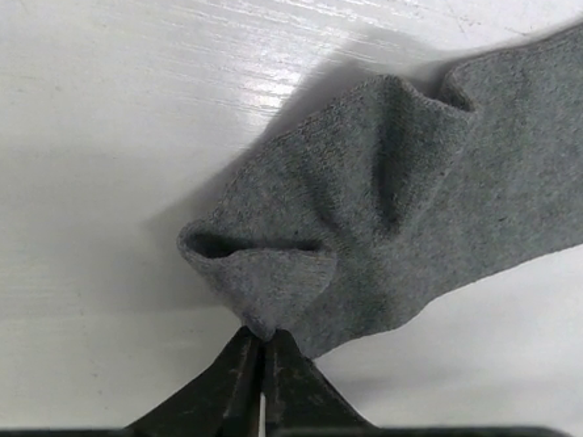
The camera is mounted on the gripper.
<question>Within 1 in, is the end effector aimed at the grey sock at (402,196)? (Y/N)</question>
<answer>N.</answer>
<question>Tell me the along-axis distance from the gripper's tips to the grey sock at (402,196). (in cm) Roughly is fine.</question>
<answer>2 cm.</answer>
